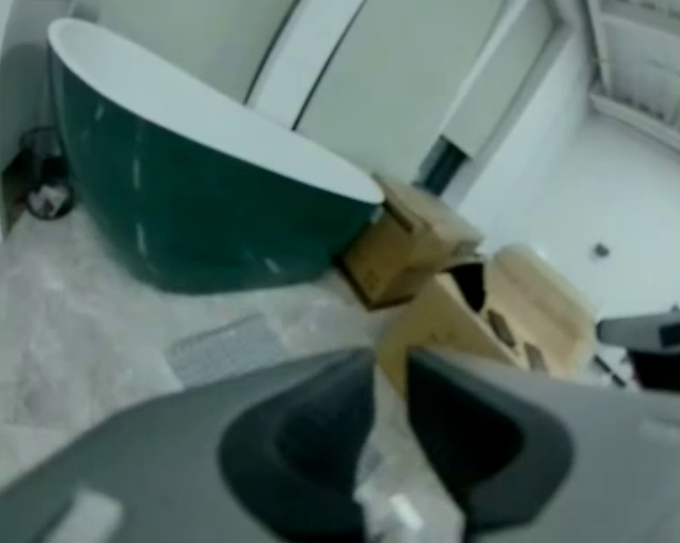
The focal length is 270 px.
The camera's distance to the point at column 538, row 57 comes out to 1.35 metres.
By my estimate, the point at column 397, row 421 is 0.90 metres from the camera.
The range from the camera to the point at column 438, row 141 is 2.05 metres.
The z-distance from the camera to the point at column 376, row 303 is 1.27 metres.
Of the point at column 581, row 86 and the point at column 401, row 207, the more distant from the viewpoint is the point at column 581, row 86.
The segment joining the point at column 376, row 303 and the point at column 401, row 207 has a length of 0.47 metres.
